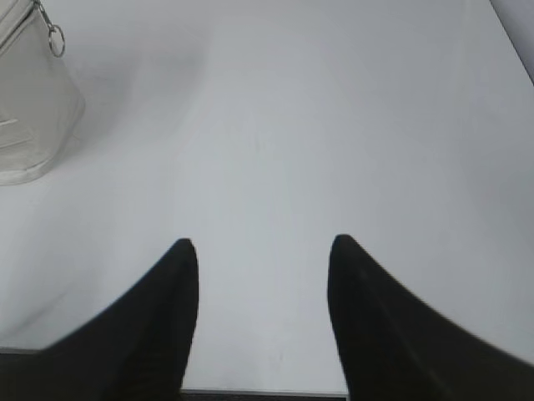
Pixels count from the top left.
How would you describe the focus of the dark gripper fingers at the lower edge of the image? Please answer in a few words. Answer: Somewhat soft and blurred.
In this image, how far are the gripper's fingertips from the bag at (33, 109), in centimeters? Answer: 34.9
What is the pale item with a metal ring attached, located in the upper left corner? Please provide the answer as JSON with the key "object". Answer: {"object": "bag or pouch"}
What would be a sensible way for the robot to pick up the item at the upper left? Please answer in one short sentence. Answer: Grasp a fold of its soft material gently, taking care not to pull on the zipper.
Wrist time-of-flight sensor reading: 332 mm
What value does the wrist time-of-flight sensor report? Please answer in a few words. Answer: 332 mm
